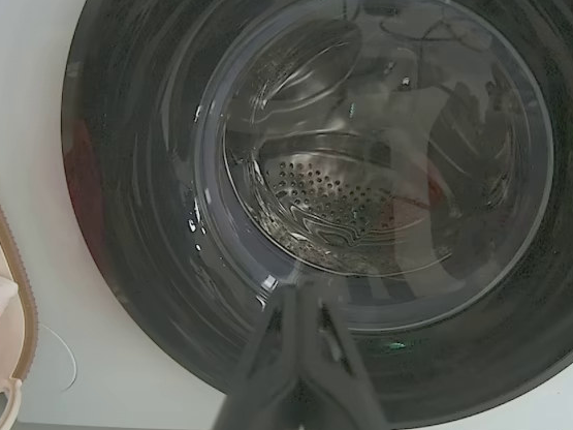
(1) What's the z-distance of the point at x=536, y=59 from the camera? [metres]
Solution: 0.341 metres
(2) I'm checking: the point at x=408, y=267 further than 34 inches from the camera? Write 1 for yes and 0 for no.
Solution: 0
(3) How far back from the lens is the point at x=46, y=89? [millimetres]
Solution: 404 millimetres
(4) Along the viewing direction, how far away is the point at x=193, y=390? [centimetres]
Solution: 52.3 centimetres
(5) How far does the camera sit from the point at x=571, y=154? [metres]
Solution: 0.359 metres
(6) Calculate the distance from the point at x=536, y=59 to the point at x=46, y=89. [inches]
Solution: 14.5 inches
